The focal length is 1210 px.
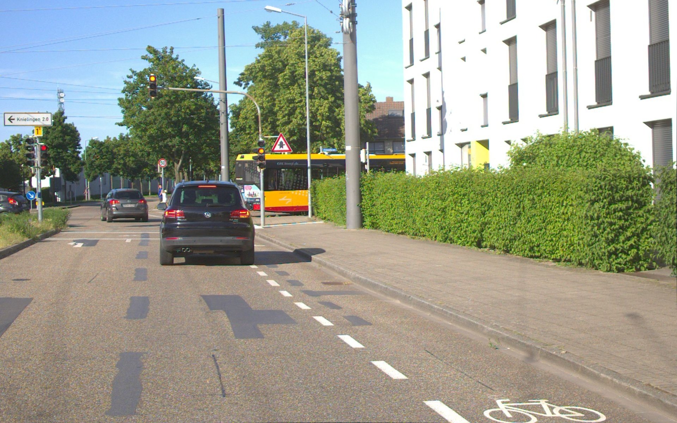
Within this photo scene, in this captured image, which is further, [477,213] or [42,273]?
[477,213]

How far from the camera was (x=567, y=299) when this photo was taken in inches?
558

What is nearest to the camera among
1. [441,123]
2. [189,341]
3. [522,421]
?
[522,421]

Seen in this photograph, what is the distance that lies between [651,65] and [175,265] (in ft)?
34.8

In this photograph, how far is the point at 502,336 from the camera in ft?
39.1

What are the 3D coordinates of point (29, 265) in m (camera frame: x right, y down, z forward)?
(-5.71, 1.08, 22.44)

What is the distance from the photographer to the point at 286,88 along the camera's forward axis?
77244mm

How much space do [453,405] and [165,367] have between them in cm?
277

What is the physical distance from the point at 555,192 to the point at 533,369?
405 inches

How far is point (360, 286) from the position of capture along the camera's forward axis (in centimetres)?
1859

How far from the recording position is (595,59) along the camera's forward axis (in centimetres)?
2815

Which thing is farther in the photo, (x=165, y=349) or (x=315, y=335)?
(x=315, y=335)

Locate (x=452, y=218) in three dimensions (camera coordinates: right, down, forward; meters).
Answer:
(2.62, 0.25, 27.21)

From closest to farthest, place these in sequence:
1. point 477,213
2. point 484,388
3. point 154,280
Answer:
1. point 484,388
2. point 154,280
3. point 477,213

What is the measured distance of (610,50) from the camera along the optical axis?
91.1 feet

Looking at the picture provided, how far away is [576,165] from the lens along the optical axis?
872 inches

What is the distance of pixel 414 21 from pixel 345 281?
1146 inches

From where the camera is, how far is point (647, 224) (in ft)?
56.7

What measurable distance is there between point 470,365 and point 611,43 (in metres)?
18.9

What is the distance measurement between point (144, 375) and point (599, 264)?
10059 millimetres

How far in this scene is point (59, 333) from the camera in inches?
486

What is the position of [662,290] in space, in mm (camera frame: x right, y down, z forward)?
(3919, 998, 14529)

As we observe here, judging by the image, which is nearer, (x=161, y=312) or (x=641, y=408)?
(x=641, y=408)
